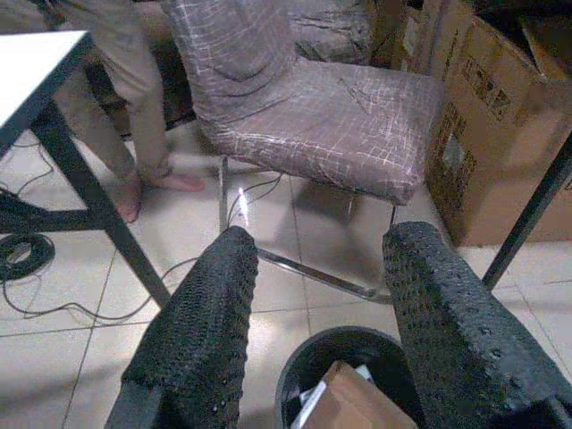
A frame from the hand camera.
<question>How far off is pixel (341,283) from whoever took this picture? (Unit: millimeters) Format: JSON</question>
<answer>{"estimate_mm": 987}</answer>
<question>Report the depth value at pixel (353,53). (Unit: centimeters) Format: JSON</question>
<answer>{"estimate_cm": 104.5}</answer>
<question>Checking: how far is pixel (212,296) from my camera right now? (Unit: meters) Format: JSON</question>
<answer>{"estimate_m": 0.069}</answer>
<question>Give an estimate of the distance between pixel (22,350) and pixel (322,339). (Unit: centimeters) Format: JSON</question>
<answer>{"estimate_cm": 78.3}</answer>
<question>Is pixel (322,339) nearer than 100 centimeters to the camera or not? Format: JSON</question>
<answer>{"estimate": true}</answer>
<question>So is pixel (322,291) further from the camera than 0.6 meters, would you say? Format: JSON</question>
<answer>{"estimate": true}</answer>
